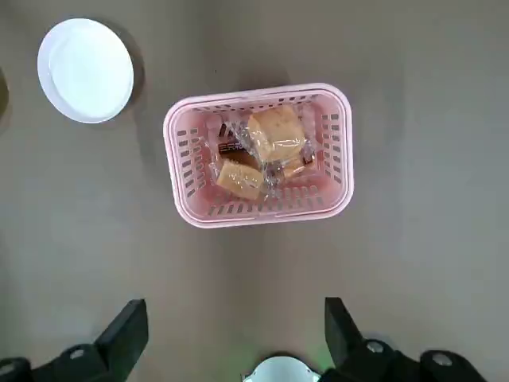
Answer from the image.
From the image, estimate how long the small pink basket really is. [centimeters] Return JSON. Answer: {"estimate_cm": 27.3}
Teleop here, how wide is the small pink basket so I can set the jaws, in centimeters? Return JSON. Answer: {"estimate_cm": 19.2}
